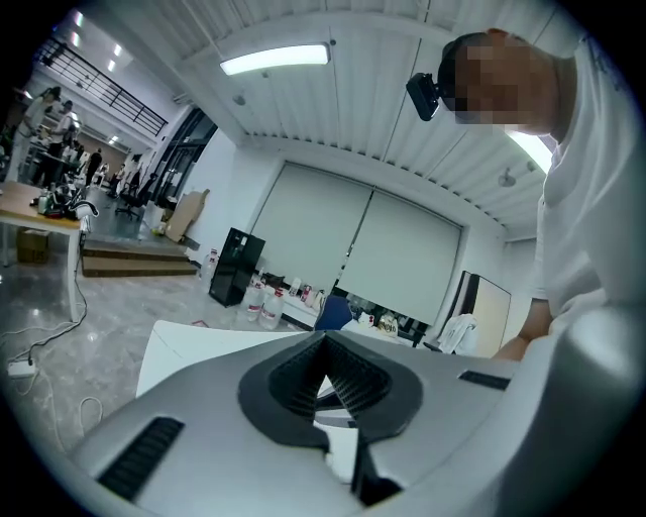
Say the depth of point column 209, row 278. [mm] It's 1950 millimetres away.
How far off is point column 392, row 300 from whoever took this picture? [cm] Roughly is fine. It's about 240 centimetres away.
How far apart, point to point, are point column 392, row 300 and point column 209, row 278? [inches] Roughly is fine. About 115 inches.
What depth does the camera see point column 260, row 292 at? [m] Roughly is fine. It's about 1.93 metres away.
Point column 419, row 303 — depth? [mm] The depth is 2315 millimetres.
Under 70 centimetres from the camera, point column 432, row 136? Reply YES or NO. NO.
